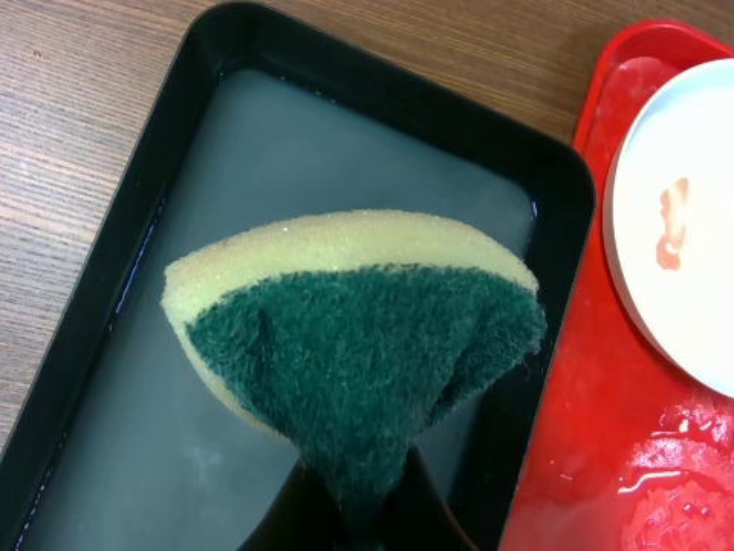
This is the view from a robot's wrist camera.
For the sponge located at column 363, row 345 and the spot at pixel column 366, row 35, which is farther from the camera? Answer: The spot at pixel column 366, row 35, by depth.
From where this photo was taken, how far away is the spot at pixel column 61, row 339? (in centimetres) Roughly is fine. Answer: 18 centimetres from the camera.
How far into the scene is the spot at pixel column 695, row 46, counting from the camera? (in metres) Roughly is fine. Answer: The spot at pixel column 695, row 46 sits about 0.28 metres away.
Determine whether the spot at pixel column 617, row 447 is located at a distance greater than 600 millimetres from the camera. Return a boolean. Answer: false
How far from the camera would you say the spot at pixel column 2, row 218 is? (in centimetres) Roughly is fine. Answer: 21 centimetres from the camera.
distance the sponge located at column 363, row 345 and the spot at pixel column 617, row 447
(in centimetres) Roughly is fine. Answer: 24 centimetres or so.
